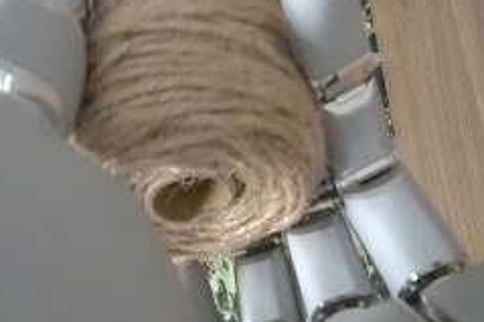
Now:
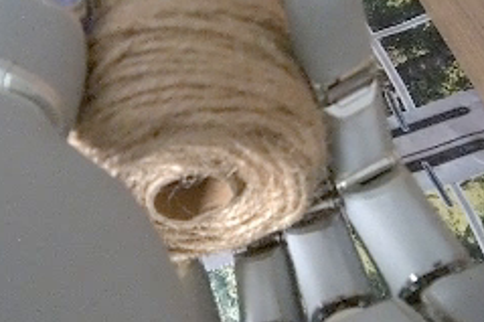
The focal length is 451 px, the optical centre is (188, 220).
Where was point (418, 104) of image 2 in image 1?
hidden
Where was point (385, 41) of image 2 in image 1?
hidden
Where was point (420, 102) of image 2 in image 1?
hidden
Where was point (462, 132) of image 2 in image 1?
hidden
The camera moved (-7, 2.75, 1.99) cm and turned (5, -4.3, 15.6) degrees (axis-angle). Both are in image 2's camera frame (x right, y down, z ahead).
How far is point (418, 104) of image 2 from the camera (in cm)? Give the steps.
In image 1: hidden, so can't triangulate
Depth ≈ 56.8 cm
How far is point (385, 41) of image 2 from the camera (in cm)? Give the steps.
In image 1: hidden, so can't triangulate
Depth ≈ 61.0 cm
